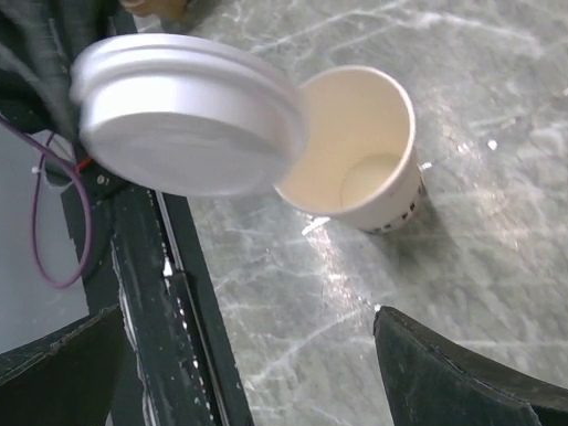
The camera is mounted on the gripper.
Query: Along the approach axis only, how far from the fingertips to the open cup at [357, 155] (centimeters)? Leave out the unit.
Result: 19.9
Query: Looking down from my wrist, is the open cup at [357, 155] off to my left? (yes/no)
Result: No.
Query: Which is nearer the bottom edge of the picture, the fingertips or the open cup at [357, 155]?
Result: The fingertips.
